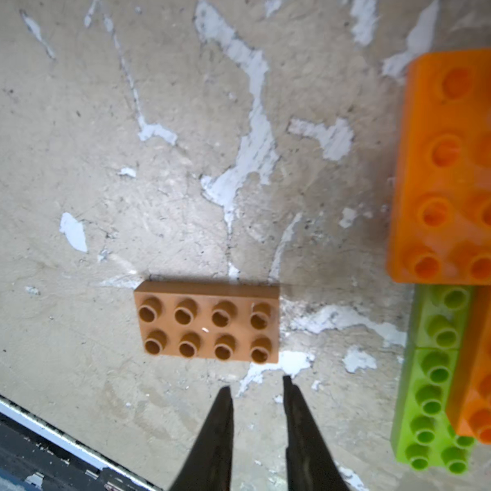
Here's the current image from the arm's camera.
If a scanner read the photo column by column starting from the left, which would it reach first: the long lime strip or the brown brick near (207,325)?
A. the long lime strip B. the brown brick
B.
Suppose the lens faces south horizontally: is the long lime strip more to the west or east of the image centre?
A. east B. west
B.
